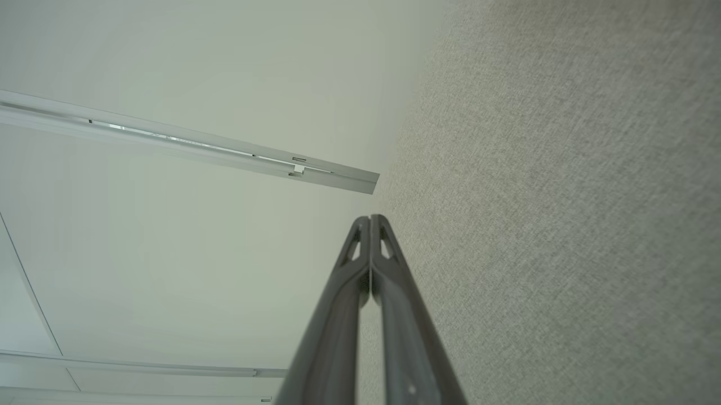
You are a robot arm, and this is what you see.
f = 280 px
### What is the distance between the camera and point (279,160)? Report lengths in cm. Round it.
About 73 cm.

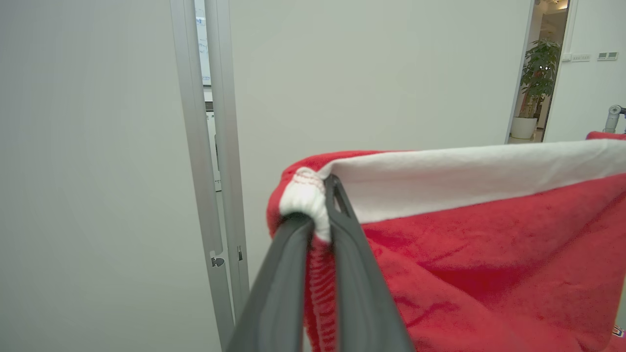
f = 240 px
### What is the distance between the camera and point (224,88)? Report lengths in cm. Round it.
About 41 cm.

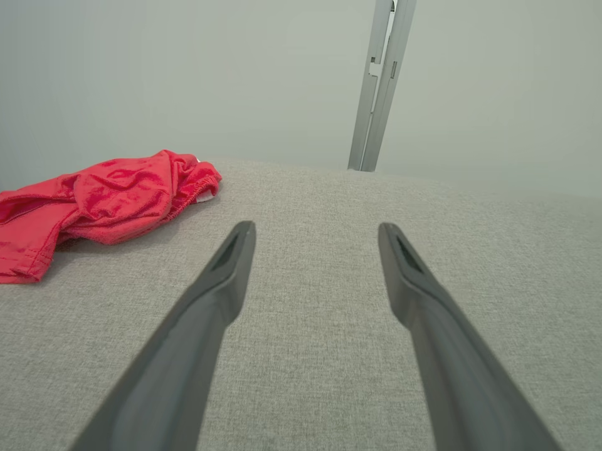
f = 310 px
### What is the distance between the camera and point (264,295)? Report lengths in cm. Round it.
About 24 cm.

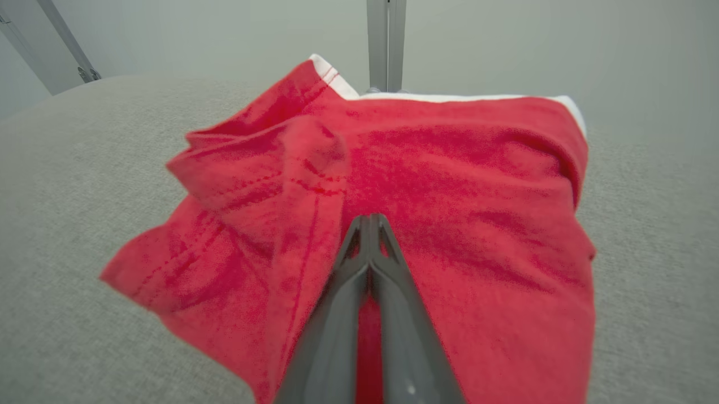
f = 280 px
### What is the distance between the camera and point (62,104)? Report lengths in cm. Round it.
About 36 cm.

